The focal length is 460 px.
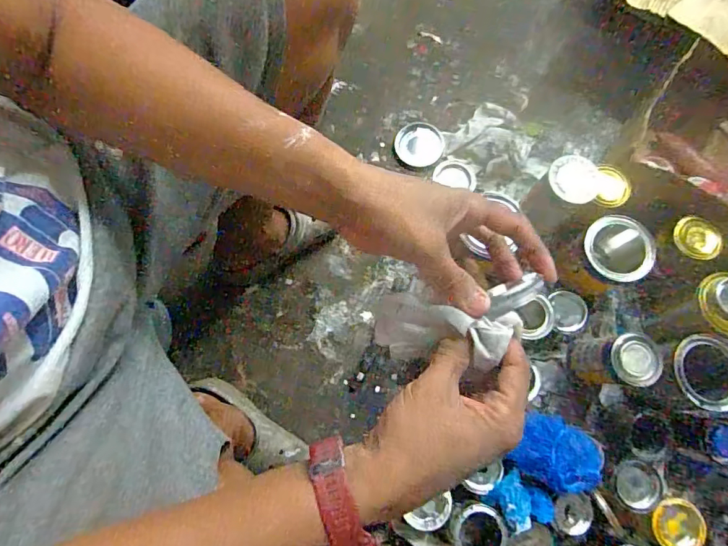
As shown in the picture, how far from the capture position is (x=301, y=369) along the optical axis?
0.784 metres

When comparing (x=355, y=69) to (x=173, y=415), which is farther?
(x=355, y=69)

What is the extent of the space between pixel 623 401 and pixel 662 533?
183mm

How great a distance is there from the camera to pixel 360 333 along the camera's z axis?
794 millimetres

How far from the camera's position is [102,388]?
409 mm

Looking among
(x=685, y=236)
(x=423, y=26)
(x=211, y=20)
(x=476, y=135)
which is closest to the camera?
(x=211, y=20)

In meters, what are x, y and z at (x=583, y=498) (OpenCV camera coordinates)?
(0.311, 0.318, 0.657)

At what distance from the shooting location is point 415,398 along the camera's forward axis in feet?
0.997

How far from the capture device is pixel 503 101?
0.909 metres

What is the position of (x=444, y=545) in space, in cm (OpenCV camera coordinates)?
(11.6, 39.4, 67.3)

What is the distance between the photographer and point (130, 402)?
1.370ft

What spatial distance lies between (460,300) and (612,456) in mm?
544

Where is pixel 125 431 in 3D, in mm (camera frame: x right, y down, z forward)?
(-202, 134, 394)

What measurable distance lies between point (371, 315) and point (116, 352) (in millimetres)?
451

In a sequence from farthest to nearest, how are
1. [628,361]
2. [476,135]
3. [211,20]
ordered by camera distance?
[476,135] > [628,361] > [211,20]

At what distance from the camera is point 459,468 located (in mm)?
288

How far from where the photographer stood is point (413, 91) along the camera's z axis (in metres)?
0.917

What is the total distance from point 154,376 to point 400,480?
0.289 meters

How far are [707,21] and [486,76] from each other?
36.5cm

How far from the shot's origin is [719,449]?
686mm

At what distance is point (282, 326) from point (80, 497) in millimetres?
457

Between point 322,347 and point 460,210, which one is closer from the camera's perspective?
point 460,210

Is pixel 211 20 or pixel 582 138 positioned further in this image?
pixel 582 138
